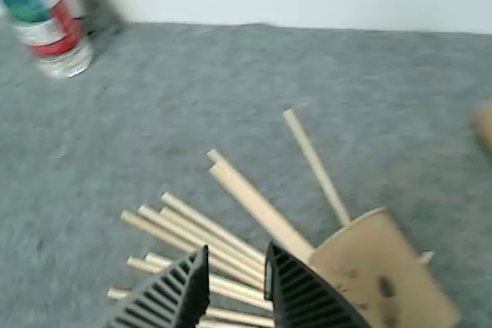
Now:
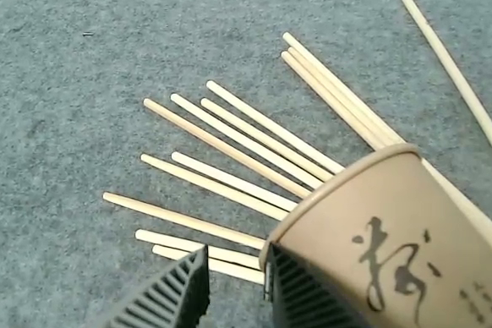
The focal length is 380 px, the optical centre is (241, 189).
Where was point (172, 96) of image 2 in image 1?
[141, 207]
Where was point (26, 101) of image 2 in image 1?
[27, 221]
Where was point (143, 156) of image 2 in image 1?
[128, 259]
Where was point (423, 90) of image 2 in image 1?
[304, 187]
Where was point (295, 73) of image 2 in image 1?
[221, 181]
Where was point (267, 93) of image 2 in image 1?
[205, 199]
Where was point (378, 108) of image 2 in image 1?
[277, 205]
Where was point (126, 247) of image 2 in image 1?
hidden
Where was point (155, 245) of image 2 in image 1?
hidden
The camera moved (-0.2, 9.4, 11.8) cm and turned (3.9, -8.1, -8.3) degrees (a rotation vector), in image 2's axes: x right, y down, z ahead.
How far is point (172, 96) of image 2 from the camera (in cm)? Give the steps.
Same point in image 1: (141, 207)
Lens distortion: small
Without the rotation = (141, 207) rotated by (-3.9, 8.1, 8.3) degrees = (193, 222)
Shift in y = 222 - 96 = 126 px
Pixels from centre = 222 - 189 = 33 px
Depth = (focal length · move down - pixels from centre · move ahead) / shift = (380 · 9.4 - 33 · 11.8) / 126 = (3572 - 389.4) / 126 = 3182.6 / 126 = 25.3 cm
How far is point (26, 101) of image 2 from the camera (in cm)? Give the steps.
Same point in image 1: (27, 221)
Lens distortion: small
Without the rotation = (27, 221) rotated by (-3.9, 8.1, 8.3) degrees = (88, 218)
Shift in y = 218 - 101 = 117 px
Pixels from centre = 218 - 189 = 29 px
Depth = (focal length · move down - pixels from centre · move ahead) / shift = (380 · 9.4 - 29 · 11.8) / 117 = (3572 - 342.2) / 117 = 3229.8 / 117 = 27.6 cm
